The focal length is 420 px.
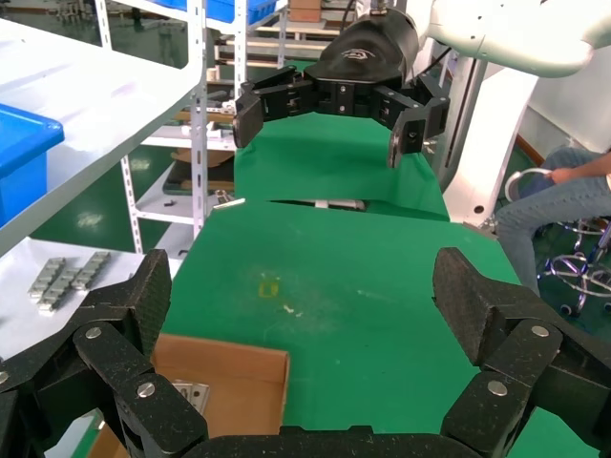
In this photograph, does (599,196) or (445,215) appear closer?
(445,215)

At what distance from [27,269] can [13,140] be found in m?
0.622

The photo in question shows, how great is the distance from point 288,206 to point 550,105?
3225mm

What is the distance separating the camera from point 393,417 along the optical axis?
49.9 cm

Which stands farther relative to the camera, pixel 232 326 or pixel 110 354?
pixel 232 326

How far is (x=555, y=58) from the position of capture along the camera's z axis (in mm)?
512

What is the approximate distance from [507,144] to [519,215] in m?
0.302

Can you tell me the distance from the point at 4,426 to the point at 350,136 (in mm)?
1339

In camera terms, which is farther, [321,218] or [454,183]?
[454,183]

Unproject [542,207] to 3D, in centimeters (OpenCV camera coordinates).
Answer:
(96.1, -8.7, 176.6)

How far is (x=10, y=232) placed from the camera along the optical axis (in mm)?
297

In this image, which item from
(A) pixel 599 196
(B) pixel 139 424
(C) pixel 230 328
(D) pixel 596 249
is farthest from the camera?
(D) pixel 596 249

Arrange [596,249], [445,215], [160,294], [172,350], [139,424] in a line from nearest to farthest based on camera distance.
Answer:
[139,424]
[160,294]
[172,350]
[445,215]
[596,249]

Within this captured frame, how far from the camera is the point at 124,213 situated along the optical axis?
7.114 ft

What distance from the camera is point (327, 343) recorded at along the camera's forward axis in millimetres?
584

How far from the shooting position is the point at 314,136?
1.337 metres

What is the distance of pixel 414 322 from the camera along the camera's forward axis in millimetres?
636

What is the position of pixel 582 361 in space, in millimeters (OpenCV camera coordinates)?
(65, 31, 103)

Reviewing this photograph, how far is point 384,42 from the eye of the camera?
13.91 inches

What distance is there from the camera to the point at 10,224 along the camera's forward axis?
0.295 meters

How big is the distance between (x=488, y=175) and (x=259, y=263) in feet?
4.826

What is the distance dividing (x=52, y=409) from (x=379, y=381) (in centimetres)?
50.0

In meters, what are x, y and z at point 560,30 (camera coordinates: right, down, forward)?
(0.289, -0.226, 0.495)
